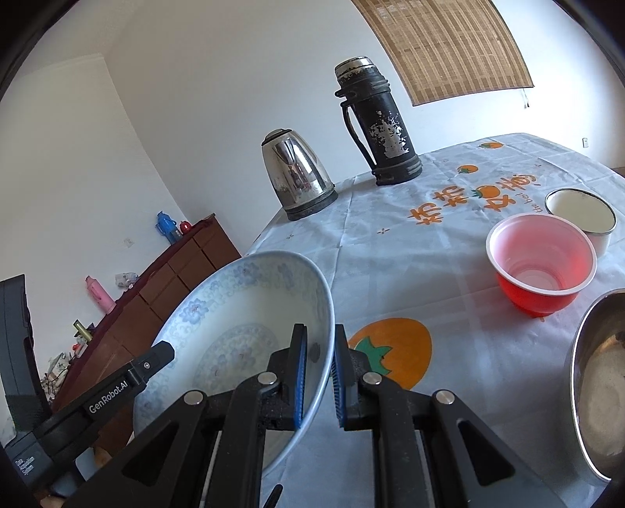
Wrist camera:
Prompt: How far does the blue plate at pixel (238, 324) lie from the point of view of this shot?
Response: 0.18 m

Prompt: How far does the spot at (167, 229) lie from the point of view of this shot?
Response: 2.18 m

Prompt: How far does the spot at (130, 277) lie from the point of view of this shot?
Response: 1.72 m

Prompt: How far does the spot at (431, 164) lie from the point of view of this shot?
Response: 0.55 m

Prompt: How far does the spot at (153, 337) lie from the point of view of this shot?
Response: 1.53 m

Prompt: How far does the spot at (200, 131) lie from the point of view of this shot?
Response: 1.82 m

